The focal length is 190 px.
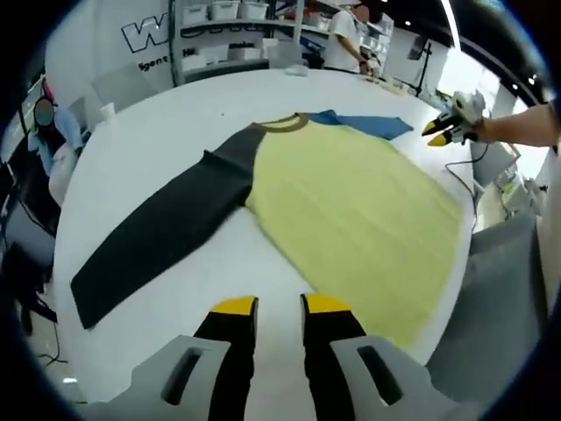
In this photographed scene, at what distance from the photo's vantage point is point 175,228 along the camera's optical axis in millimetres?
196

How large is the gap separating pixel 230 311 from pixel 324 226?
158 millimetres

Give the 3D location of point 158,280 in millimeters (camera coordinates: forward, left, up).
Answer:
(158, 137, -76)

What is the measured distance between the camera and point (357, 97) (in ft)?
2.067

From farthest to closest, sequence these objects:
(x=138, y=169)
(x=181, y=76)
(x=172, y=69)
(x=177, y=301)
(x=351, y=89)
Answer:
(x=172, y=69) → (x=181, y=76) → (x=351, y=89) → (x=138, y=169) → (x=177, y=301)

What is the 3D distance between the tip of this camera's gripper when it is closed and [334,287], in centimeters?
7.8

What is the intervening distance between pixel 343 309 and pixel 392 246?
0.530ft

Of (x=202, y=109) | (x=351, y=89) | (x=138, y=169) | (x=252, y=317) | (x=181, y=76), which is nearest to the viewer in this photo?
(x=252, y=317)

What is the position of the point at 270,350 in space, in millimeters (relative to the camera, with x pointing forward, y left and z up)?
(132, 12, -125)

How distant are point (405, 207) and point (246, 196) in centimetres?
24.1

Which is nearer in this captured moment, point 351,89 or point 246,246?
point 246,246

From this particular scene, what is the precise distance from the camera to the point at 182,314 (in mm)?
142

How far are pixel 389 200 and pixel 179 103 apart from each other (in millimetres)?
653

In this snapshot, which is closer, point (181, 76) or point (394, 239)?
point (394, 239)

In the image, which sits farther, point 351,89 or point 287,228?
point 351,89

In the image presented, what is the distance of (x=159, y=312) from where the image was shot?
13.7cm

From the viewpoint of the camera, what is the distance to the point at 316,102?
1.663 feet

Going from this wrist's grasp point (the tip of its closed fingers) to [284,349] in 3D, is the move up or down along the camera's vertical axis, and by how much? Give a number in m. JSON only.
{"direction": "down", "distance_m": 0.075}

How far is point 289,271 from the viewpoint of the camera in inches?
7.22

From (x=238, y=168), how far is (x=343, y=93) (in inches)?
25.73

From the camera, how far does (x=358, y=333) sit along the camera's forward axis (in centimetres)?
6.6

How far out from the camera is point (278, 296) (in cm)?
16.6

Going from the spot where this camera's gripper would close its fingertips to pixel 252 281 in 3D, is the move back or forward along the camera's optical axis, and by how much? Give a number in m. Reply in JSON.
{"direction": "forward", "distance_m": 0.049}

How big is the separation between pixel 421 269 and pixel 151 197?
388 millimetres

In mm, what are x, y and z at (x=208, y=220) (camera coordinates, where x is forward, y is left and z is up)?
(208, 90, -12)

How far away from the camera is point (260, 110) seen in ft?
1.383

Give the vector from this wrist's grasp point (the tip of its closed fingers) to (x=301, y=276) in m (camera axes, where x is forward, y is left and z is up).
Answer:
(0.056, -0.020, -0.017)
